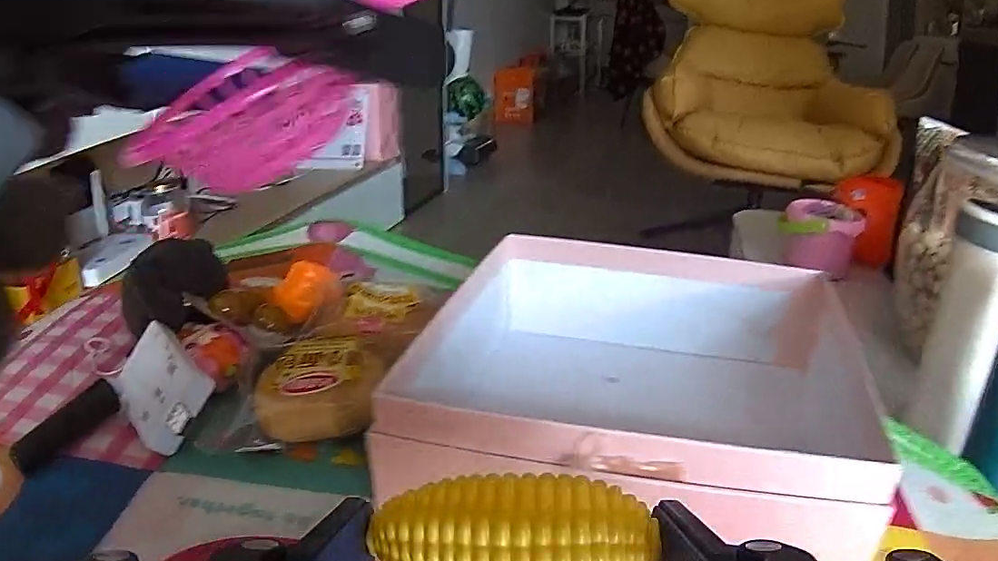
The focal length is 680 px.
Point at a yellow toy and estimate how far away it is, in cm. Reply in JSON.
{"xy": [498, 540], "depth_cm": 11.4}
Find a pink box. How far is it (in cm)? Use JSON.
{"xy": [715, 384], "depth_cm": 37.6}
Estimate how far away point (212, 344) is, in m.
0.349
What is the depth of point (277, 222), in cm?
157.3
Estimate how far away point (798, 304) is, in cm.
37.0
